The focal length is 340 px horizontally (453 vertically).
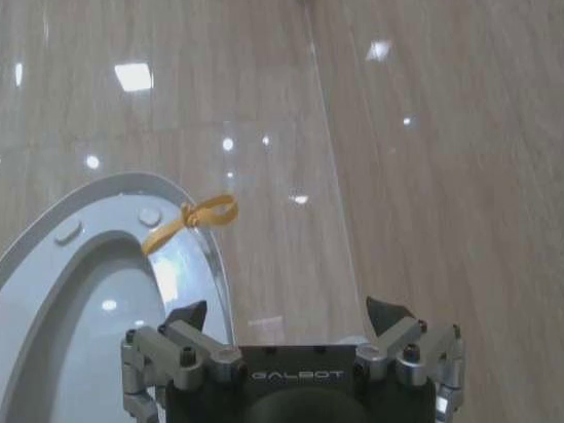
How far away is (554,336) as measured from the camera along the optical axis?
10.41 inches

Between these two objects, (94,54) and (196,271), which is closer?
(196,271)

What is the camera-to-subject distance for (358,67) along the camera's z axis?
2.022ft

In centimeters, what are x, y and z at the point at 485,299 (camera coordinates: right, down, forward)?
(20.4, 6.6, 33.5)

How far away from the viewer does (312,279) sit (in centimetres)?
72.7

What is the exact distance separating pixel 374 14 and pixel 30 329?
626 mm

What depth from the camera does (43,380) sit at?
46.6cm

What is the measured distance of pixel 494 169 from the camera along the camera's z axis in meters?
0.310

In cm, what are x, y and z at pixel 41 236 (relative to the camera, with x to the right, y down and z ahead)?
(-40.9, 3.2, 54.9)

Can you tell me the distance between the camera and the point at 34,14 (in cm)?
88.6

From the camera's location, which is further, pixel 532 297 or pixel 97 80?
pixel 97 80

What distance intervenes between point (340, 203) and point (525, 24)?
529mm

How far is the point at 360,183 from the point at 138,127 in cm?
54.0

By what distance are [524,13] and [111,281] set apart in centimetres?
58.0

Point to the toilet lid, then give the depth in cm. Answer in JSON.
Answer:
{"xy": [67, 295], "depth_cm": 50.8}

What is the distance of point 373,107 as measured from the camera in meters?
0.564

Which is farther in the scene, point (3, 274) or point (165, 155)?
point (165, 155)

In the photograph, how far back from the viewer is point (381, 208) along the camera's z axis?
56.4 centimetres
